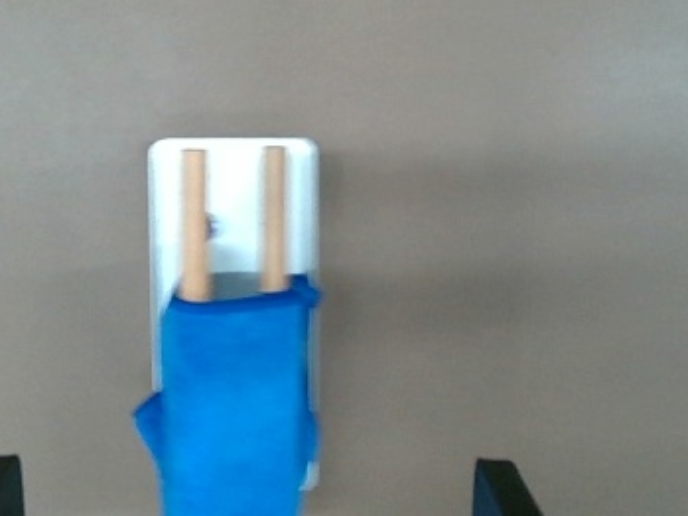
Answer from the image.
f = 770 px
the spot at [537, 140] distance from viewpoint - 52 cm
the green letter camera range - No green letter visible
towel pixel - [233, 434]
